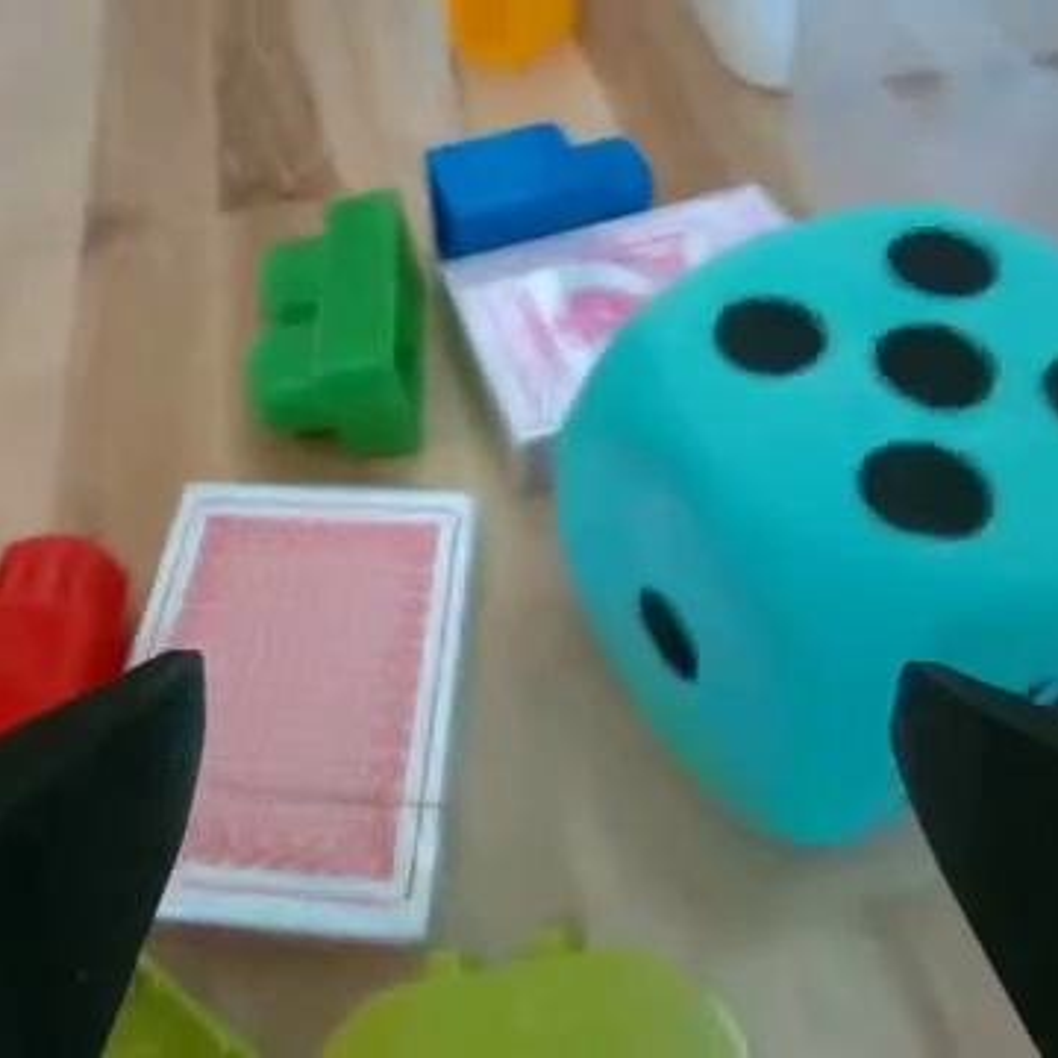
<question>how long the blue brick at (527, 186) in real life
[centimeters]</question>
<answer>~5.8 cm.</answer>
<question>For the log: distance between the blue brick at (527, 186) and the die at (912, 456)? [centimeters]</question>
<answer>~15.1 cm.</answer>
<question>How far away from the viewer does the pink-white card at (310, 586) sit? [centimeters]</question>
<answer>~19.5 cm.</answer>
